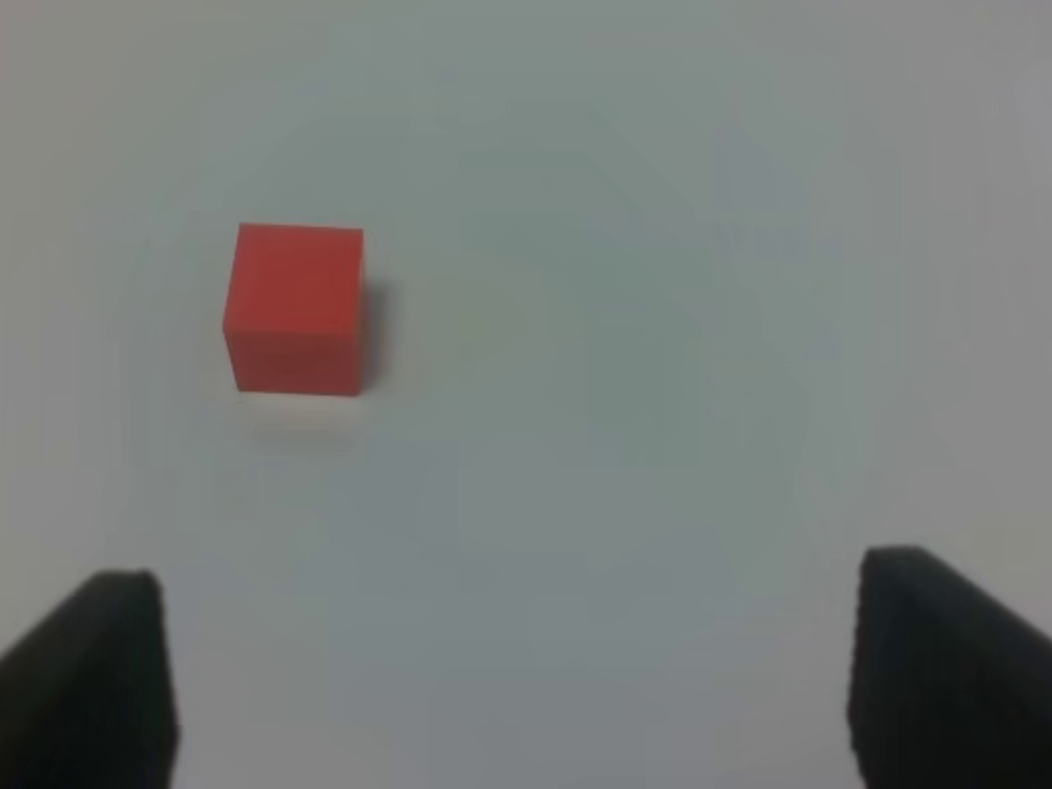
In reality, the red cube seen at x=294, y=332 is 4.1 cm wide.
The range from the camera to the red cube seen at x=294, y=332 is 37.3 cm.
